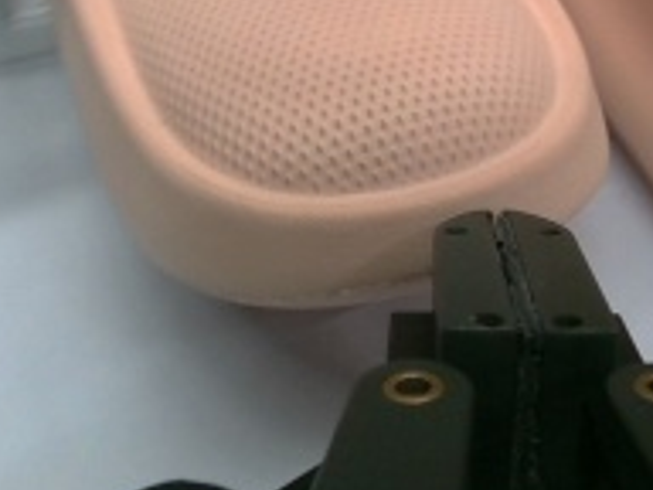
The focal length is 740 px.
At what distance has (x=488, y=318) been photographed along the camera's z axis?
0.270 feet

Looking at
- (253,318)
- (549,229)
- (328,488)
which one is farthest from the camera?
(253,318)

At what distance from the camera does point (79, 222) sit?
0.538 ft

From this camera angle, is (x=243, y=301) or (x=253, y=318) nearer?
(x=243, y=301)

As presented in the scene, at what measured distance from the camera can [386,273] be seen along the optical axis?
10.8cm

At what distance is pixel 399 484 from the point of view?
6.2cm

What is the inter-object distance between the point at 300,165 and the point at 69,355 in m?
0.06

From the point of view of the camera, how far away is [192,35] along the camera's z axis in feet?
0.42

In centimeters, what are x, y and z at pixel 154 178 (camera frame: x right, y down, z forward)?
(-2.3, -0.9, 11.0)

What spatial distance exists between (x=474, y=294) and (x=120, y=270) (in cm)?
9.2

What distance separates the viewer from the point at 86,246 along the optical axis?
161mm

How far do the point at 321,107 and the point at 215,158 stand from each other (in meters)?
0.02

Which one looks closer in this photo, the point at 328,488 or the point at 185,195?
the point at 328,488

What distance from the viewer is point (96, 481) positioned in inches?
5.26

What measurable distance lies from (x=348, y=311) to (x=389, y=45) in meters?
0.05

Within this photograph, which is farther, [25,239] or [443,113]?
[25,239]

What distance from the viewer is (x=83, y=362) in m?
0.15

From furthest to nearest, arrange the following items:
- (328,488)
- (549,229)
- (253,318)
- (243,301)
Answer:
(253,318) > (243,301) > (549,229) > (328,488)

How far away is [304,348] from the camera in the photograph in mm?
145

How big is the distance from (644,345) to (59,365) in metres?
0.11

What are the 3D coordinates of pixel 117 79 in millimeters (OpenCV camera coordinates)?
(-29, -24, 114)

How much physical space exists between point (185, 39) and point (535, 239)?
0.07 m

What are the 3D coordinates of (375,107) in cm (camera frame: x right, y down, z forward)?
(0.8, -2.2, 12.1)
